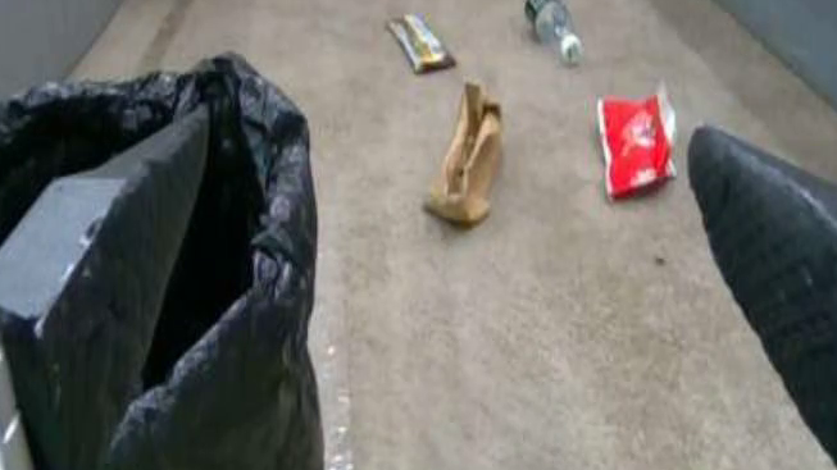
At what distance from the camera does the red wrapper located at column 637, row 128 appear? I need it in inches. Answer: 32.1in
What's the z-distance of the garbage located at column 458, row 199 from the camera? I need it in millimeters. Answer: 724mm
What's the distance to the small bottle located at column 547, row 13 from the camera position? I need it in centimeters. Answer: 109.5cm
